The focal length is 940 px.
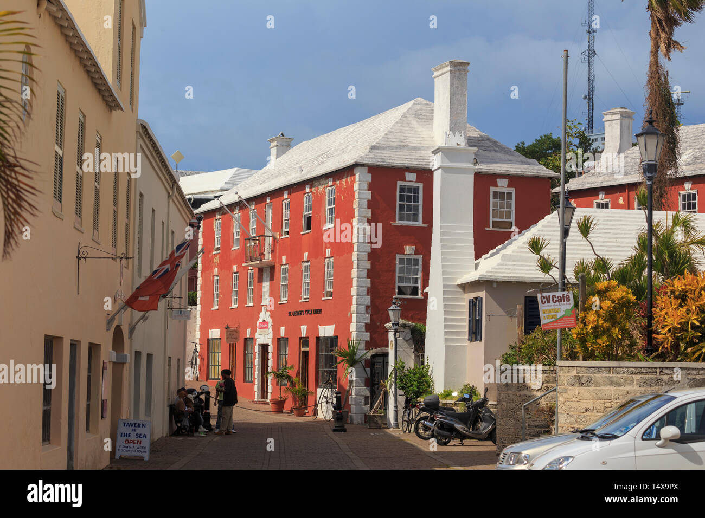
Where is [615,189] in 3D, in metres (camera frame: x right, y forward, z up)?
(12.74, 45.66, 3.35)

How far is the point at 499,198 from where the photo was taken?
37000 mm

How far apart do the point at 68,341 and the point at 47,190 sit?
103 inches

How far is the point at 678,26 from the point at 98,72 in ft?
70.7

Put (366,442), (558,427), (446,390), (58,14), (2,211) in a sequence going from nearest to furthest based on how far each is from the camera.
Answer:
1. (2,211)
2. (58,14)
3. (558,427)
4. (366,442)
5. (446,390)

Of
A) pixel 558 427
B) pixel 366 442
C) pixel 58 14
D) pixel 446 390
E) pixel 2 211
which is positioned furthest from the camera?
pixel 446 390

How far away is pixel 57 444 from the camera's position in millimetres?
13922

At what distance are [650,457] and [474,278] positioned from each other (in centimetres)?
1841

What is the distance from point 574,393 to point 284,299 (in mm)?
26325

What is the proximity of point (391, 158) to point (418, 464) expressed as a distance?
1937 centimetres

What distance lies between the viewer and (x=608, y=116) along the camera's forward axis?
1913 inches

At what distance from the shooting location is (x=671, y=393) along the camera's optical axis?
1135cm

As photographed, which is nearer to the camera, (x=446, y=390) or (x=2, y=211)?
(x=2, y=211)

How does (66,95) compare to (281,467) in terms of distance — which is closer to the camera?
(66,95)

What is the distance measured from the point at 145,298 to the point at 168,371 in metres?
13.0

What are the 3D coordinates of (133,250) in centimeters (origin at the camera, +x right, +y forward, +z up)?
(-482, 2072, 18)

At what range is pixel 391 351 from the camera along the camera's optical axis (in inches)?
1248

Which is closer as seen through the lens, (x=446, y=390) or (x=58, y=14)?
(x=58, y=14)

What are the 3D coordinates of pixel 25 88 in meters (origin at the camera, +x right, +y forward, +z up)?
(-4.01, 11.55, 2.10)

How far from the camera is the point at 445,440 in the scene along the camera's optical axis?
23656 millimetres

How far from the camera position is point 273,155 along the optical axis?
169ft

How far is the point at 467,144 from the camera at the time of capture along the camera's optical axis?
125 feet

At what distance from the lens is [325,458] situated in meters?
20.2
